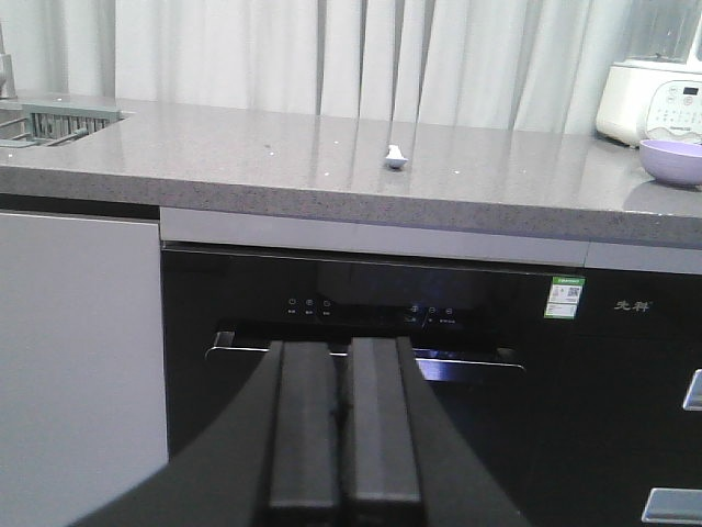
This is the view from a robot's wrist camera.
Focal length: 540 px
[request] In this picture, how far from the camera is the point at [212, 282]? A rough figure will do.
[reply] 76 cm.
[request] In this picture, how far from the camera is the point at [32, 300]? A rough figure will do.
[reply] 77 cm.
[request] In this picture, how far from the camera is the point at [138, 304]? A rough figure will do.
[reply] 77 cm.
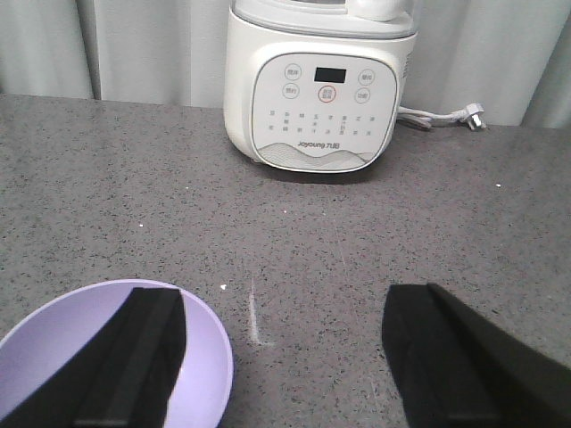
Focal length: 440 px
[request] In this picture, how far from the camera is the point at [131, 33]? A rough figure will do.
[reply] 58 cm.
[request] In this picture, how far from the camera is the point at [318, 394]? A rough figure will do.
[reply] 31 cm.
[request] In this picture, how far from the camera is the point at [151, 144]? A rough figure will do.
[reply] 55 cm.
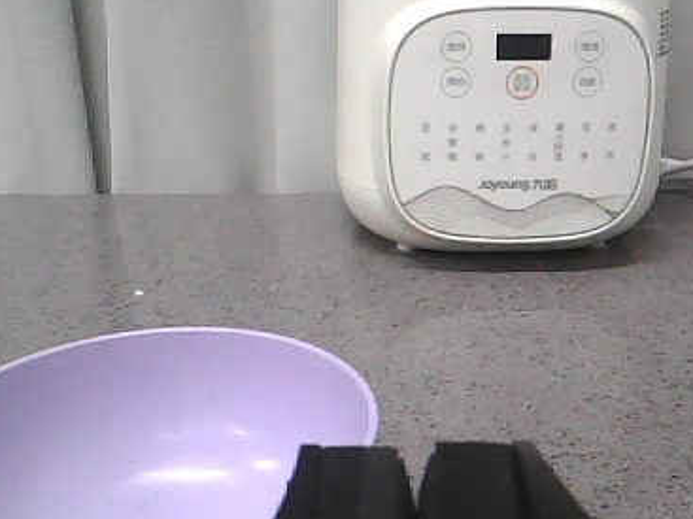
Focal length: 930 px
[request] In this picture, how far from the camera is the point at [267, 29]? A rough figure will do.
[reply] 70 cm.
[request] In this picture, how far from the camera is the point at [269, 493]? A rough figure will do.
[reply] 32 cm.
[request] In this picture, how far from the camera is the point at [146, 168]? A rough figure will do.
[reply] 73 cm.
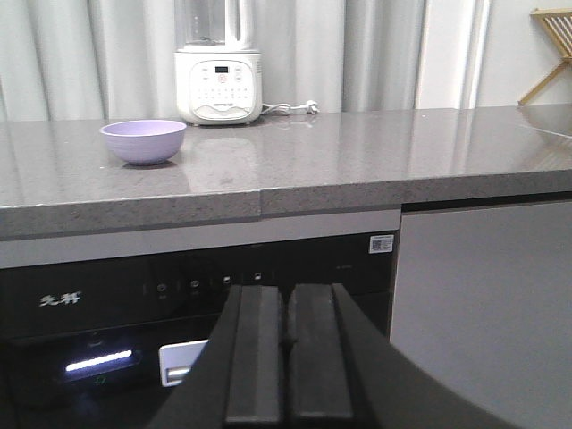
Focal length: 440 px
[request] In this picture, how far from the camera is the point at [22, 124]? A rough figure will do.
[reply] 108 cm.
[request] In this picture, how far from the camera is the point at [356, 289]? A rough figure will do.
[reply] 73 cm.
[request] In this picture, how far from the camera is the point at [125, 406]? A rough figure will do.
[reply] 71 cm.
